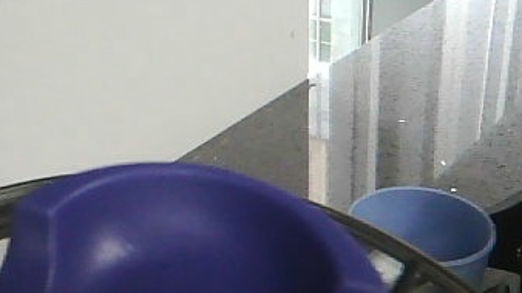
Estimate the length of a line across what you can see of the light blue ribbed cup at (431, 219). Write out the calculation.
Real size ≈ 8.2 cm
Endpoints: (379, 189), (490, 254)
Apparent size = √((490 − 379)² + (254 − 189)²) = 129 px
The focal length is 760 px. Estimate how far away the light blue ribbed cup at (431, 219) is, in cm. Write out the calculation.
Depth = focal length × real size / apparent size = 760 × 8.2 / 129 = 48.3 cm
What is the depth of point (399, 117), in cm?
79.4
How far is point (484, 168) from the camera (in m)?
0.705
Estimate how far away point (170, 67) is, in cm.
70.7
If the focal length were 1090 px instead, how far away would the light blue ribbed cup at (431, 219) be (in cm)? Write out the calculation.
Depth = focal length × real size / apparent size = 1090 × 8.2 / 129 = 69.3 cm
